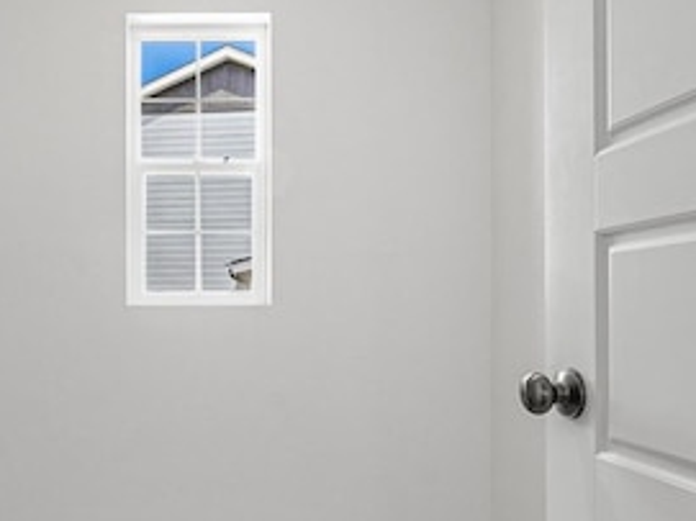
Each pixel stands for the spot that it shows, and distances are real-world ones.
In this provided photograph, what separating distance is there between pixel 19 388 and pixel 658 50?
2.92 meters

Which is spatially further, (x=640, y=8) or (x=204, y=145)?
(x=204, y=145)

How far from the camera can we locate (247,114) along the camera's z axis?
140 inches

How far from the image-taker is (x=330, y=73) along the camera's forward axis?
3.48m

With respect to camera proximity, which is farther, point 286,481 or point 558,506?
point 286,481

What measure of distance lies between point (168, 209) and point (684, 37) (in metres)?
2.83

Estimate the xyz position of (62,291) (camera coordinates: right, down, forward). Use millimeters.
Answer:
(-1195, 127, 3219)

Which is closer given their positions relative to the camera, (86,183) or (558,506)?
(558,506)

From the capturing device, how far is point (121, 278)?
327 cm

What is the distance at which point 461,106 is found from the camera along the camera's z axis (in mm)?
3566

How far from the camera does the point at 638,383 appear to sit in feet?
2.96

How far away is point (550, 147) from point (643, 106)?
21 cm

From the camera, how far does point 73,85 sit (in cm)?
327

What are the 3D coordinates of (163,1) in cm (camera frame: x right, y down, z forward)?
(-79, -109, 337)

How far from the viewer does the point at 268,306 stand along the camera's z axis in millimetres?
3384

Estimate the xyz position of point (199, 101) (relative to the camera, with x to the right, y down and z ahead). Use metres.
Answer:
(-0.66, -0.70, 3.52)

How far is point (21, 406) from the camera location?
3.16m

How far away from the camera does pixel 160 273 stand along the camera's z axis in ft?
11.2

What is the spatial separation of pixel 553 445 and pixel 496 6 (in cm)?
278

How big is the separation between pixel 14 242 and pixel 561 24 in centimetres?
268

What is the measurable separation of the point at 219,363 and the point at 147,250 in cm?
59
